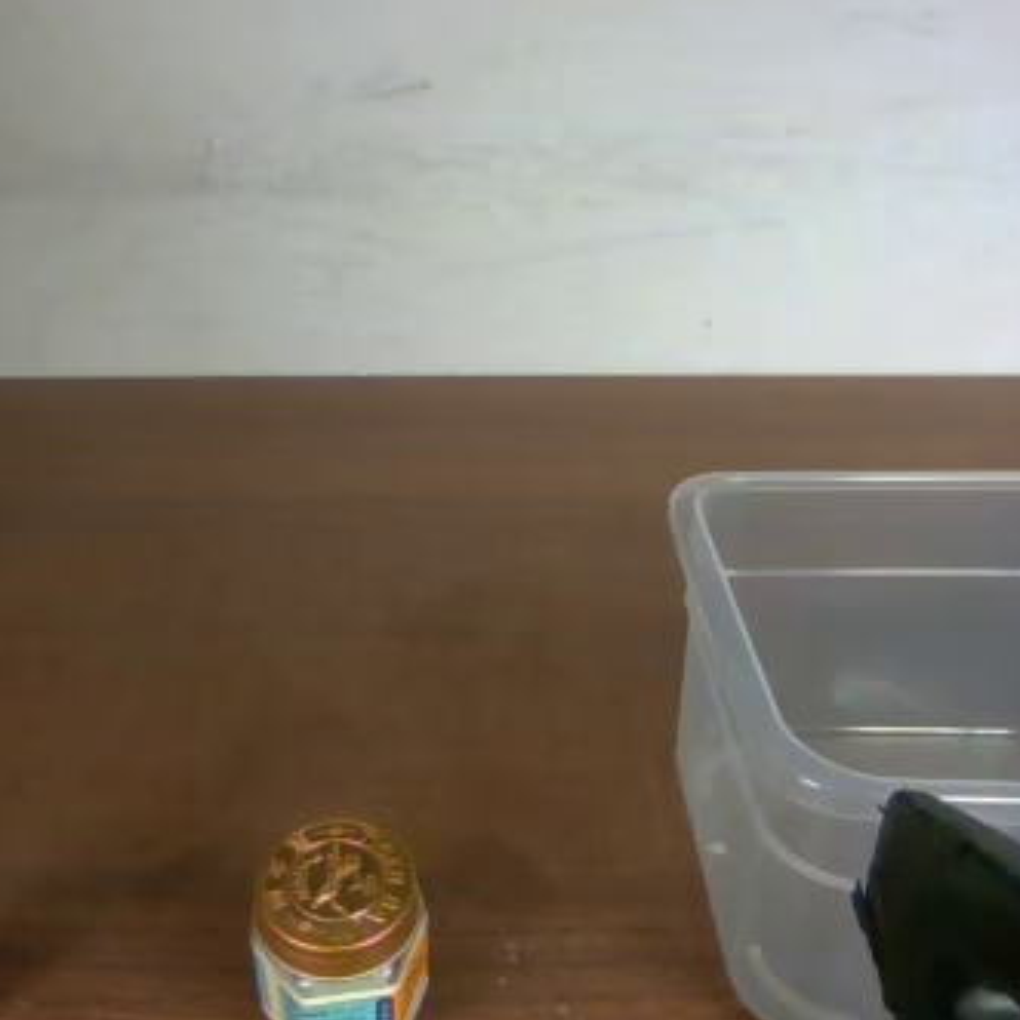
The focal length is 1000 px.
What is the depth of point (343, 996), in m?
0.233
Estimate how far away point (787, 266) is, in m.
0.597
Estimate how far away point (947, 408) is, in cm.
58.1
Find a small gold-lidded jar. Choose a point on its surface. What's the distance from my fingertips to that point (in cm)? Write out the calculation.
Where the fingertips would meet: pixel (385, 852), depth ~ 9.5 cm
Small gold-lidded jar: pixel (340, 907), depth ~ 23.7 cm
Ahead = object depth - fingertip depth = 23.7 - 9.5 = 14.2 cm
Right of the fingertips ~ -1.2 cm
Down from the fingertips ~ 6.4 cm
Distance = sqrt(ahead**2 + right**2 + down**2) = sqrt(14.2**2 + (-1.2)**2 + 6.4**2) = 15.6 cm
